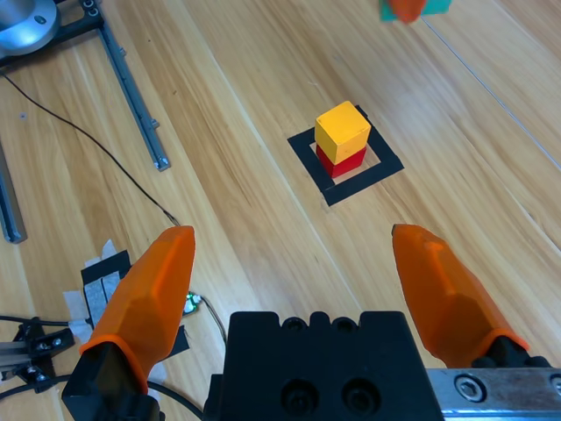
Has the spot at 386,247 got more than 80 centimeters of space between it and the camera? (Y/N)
N.
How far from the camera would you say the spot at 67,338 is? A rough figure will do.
~36 centimeters.
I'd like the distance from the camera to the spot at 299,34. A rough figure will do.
~48 centimeters.
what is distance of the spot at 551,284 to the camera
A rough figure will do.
~35 centimeters.
